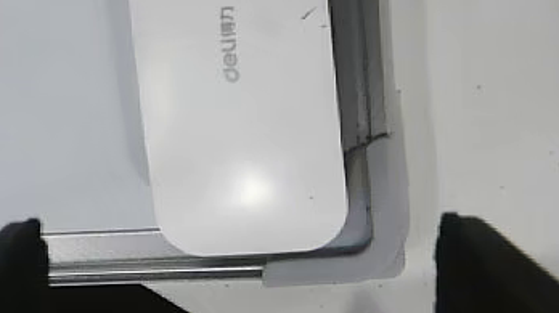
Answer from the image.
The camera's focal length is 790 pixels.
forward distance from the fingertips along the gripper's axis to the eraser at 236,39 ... 12.3 centimetres
